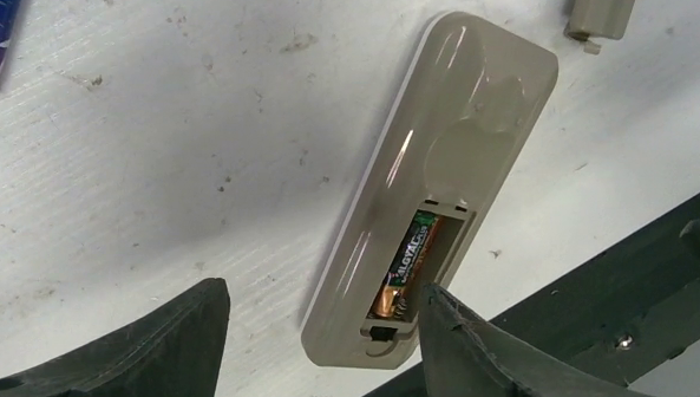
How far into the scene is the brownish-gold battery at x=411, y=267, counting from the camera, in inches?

Approximately 7.1in

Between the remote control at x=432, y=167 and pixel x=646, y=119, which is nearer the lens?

The remote control at x=432, y=167

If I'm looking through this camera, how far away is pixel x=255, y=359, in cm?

Approximately 20.0cm

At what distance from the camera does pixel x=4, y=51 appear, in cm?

Approximately 12.0cm

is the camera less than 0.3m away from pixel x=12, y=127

Yes

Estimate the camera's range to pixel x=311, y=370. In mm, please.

Approximately 213mm

